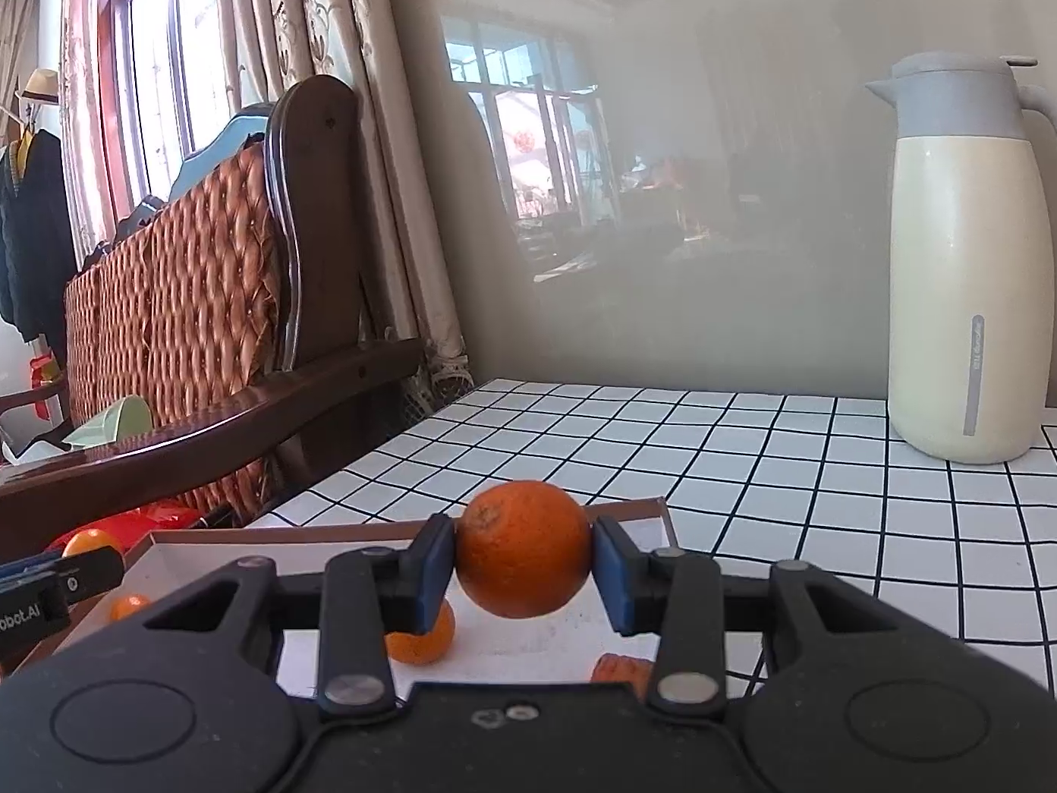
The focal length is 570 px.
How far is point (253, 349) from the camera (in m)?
0.589
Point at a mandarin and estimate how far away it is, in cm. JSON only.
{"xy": [416, 650], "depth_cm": 24.0}
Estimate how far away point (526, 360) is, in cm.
67.1
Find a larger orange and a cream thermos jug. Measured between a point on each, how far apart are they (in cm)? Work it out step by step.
Larger orange: at (522, 534), depth ~ 12.2 cm
Cream thermos jug: at (973, 270), depth ~ 26.1 cm
Offset across the image ~ 29.6 cm
Depth offset = 26.1 - 12.2 = 13.9 cm
Total distance = sqrt(offset across the image**2 + depth offset**2) = sqrt(29.6**2 + 13.9**2) = 32.7 cm
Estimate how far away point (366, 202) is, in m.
0.641
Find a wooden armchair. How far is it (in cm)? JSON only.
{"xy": [223, 315], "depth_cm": 63.1}
